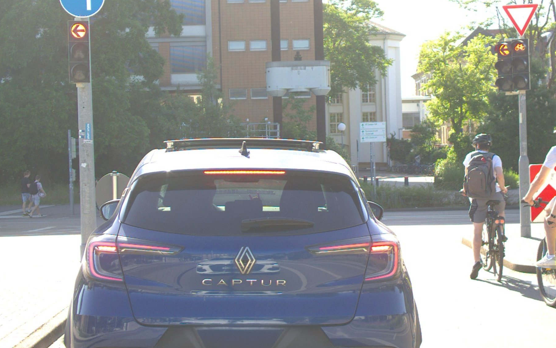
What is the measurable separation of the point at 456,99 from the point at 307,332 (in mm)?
72659

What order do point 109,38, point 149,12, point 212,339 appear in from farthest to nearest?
point 149,12, point 109,38, point 212,339

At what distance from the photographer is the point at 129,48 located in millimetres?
54361

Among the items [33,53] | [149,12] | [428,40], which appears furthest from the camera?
[428,40]

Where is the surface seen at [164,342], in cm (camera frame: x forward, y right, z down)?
(485, -53, 77)

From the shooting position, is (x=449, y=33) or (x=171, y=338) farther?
(x=449, y=33)

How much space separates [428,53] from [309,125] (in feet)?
52.5

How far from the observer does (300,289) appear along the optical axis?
4.90 m

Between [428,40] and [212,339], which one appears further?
[428,40]

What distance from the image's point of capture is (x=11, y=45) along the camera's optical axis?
167 ft

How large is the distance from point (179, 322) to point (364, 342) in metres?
0.85

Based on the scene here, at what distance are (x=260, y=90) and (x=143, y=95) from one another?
18084 millimetres

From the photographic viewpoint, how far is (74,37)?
170 ft

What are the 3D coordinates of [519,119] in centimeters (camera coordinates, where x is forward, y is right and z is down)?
(3922, 903, -200)

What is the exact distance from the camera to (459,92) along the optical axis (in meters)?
75.3

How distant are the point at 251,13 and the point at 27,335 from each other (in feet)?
237

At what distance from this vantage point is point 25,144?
169 feet

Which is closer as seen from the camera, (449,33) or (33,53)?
(33,53)

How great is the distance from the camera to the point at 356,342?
4.88 m

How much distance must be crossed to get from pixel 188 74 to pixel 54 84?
27670 millimetres

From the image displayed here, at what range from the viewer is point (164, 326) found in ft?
16.0

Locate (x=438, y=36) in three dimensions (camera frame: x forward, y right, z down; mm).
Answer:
(77789, 11924, -10094)

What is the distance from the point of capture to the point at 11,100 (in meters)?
50.6
